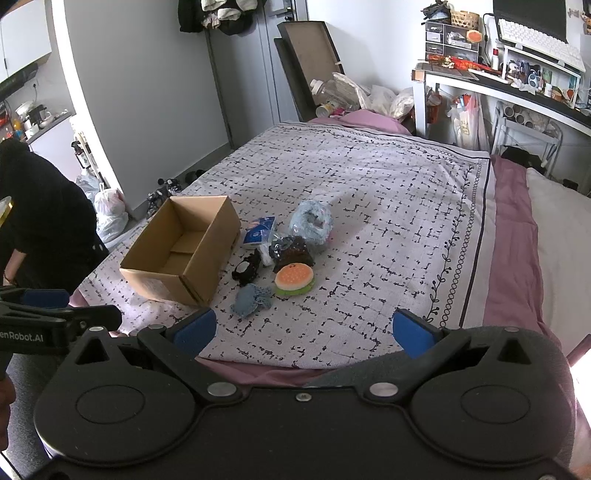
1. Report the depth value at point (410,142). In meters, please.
Its depth is about 0.735 m.
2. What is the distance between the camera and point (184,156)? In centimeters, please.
I'd say 163.7 cm.
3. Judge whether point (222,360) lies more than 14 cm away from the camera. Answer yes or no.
Yes.
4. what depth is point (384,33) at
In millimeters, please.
942 mm, roughly.
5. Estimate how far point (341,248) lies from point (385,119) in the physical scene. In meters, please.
0.653 m or so.
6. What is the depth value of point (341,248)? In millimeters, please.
Point (341,248) sits about 475 mm away.
